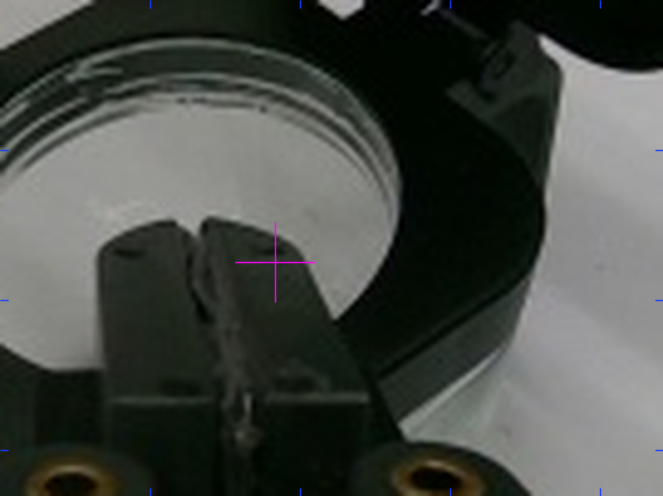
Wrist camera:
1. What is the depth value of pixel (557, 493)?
about 7.8 inches
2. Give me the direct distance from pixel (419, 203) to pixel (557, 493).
about 3.2 inches
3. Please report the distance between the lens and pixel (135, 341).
about 3.3 inches
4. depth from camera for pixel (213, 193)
about 6.2 inches
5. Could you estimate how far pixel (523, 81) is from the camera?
about 6.2 inches
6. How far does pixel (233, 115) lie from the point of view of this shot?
about 6.2 inches
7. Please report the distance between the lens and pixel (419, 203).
about 5.4 inches
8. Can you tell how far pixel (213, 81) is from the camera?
about 6.1 inches
